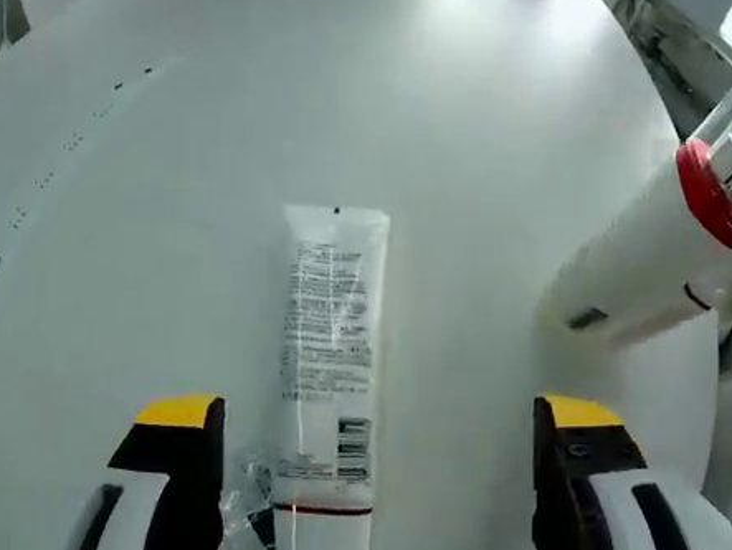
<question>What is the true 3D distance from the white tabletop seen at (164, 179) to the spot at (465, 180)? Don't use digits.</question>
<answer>eight inches</answer>
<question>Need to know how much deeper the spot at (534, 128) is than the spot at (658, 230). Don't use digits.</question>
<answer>six inches</answer>
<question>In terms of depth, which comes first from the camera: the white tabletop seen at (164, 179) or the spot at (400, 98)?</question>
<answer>the white tabletop seen at (164, 179)</answer>
